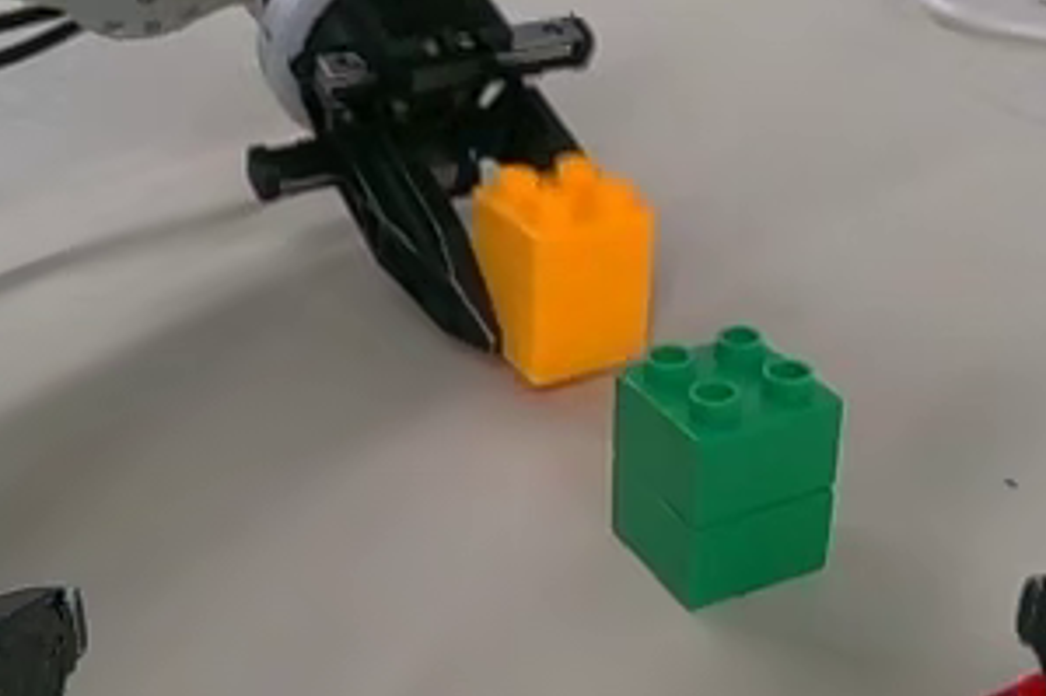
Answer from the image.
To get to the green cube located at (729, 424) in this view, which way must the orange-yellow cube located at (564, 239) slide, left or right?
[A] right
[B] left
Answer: [A] right
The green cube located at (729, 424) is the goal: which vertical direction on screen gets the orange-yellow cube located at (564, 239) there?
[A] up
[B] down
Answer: [B] down
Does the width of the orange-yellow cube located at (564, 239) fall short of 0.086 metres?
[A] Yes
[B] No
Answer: [A] Yes
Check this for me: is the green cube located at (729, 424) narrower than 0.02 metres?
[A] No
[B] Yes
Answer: [A] No
